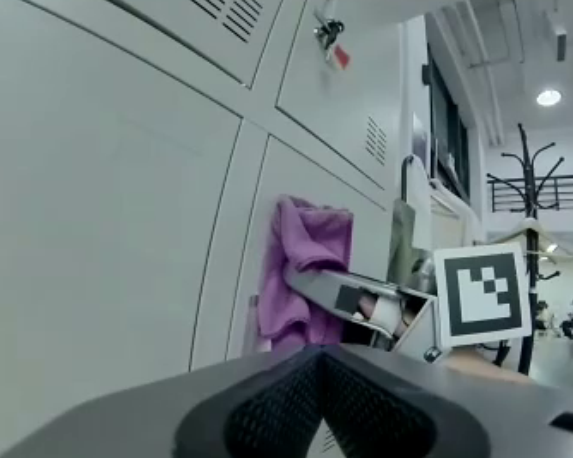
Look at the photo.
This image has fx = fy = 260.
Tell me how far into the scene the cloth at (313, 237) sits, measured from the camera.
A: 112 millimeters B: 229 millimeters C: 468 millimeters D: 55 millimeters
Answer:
B
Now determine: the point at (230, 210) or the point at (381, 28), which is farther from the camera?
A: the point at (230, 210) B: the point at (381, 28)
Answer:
B
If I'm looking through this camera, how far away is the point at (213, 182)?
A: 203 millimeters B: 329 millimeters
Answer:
A
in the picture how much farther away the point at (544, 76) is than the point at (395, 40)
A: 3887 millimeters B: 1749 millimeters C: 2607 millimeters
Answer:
C
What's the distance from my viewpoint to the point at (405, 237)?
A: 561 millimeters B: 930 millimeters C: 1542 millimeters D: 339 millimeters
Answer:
B
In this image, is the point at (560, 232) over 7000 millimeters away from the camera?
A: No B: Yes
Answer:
A
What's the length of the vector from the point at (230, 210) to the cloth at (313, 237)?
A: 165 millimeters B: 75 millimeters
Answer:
B
